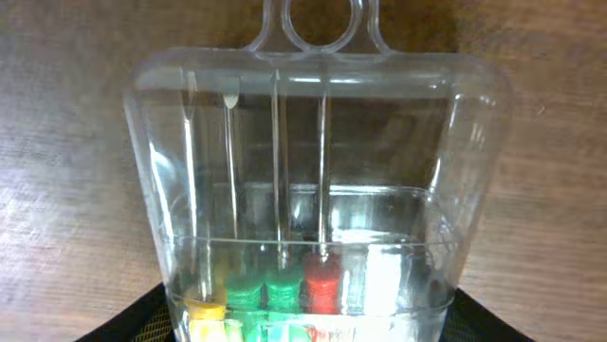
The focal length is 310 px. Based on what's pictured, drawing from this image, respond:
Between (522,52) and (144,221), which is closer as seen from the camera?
(522,52)

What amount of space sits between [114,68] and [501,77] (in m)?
0.09

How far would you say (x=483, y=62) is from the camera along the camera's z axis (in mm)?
72

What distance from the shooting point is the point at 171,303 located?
0.244 feet

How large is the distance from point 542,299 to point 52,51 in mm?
160

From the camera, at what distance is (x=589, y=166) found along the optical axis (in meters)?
0.08

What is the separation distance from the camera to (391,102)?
7.5cm

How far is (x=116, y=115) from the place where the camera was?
0.08m

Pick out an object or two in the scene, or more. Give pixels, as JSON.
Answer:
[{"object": "small clear case", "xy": [317, 218]}]

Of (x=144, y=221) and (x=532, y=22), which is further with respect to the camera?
(x=144, y=221)

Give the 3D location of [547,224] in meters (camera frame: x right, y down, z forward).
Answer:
(0.073, 0.016, 0.090)

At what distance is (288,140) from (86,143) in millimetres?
55

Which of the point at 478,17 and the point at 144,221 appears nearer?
the point at 478,17

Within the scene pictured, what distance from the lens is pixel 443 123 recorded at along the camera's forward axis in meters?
0.08

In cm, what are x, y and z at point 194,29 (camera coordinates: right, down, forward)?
(-2.4, -3.2, 7.1)

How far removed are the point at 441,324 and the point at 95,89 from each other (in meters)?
0.10

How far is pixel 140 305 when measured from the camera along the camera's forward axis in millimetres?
68

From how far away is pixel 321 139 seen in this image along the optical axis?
76 millimetres
